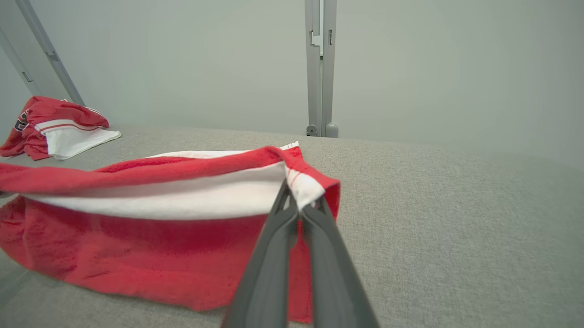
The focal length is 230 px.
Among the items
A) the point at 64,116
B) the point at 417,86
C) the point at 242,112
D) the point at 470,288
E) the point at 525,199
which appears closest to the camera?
the point at 470,288

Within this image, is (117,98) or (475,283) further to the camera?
(117,98)

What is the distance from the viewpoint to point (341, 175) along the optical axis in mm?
296

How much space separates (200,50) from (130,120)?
0.485 metres

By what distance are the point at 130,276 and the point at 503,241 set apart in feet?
1.114

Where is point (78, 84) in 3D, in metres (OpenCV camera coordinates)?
(-0.870, -0.320, 0.877)

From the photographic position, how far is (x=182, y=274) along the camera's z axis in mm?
185

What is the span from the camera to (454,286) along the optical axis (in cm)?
17.6

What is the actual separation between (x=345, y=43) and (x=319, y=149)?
0.375 metres

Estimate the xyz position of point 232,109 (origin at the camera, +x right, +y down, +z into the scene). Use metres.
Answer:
(-0.207, -0.185, 0.770)

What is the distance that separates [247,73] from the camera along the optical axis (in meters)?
0.684

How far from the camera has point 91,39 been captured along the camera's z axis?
742mm

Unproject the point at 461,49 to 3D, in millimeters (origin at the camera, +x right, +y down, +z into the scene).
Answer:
(401, -270, 521)

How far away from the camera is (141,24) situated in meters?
0.674

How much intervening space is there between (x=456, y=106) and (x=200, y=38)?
745mm

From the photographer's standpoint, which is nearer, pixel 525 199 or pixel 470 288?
pixel 470 288

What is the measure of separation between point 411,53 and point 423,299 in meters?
0.574

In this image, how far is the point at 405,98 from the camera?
61.6cm

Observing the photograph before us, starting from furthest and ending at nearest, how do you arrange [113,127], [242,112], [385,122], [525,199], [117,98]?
1. [117,98]
2. [242,112]
3. [385,122]
4. [113,127]
5. [525,199]

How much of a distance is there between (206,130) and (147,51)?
1.669 feet

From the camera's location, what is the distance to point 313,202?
3.51 inches

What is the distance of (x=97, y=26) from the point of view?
71.0 cm

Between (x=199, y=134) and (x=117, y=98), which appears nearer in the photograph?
(x=199, y=134)
